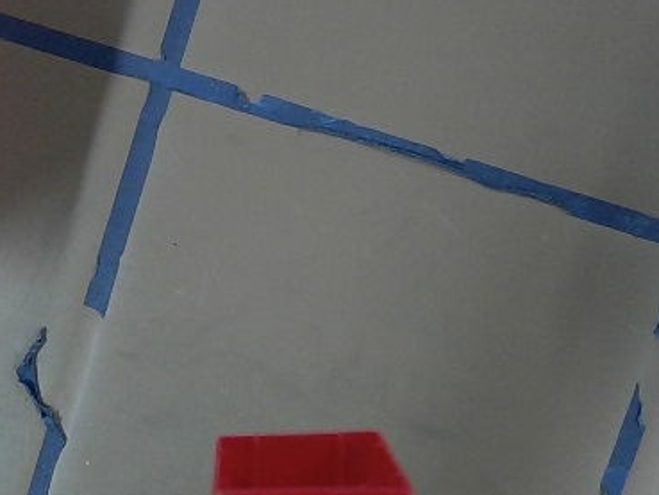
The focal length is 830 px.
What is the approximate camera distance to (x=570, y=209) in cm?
35.8

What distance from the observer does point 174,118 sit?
342mm

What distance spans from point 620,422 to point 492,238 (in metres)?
0.098

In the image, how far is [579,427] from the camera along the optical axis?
14.40 inches

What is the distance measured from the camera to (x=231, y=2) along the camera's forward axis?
13.39 inches

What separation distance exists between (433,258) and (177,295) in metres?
0.109

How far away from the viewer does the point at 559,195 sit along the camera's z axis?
0.357m

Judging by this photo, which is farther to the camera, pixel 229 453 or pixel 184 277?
pixel 184 277

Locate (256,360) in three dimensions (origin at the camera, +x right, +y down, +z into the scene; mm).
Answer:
(-31, 48, 352)

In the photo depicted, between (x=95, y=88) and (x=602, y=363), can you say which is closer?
(x=95, y=88)

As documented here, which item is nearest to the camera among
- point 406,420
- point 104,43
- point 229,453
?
point 229,453

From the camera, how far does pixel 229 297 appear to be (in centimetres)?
34.9

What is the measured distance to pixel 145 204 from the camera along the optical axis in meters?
0.344

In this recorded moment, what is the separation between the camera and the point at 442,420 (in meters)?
0.361

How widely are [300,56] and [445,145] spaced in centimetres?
7.1

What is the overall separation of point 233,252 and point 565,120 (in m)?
0.148

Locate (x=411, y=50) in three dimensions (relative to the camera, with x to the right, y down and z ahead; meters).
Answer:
(0.033, -0.081, 0.348)

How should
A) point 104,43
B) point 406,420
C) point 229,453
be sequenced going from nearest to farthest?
point 229,453, point 104,43, point 406,420

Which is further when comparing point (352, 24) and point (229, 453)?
point (352, 24)

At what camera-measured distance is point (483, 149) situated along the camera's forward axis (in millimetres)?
353

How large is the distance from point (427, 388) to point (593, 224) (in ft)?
0.321

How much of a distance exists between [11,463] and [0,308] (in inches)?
2.71

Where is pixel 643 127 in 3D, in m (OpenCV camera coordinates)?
(0.129, -0.049, 0.358)
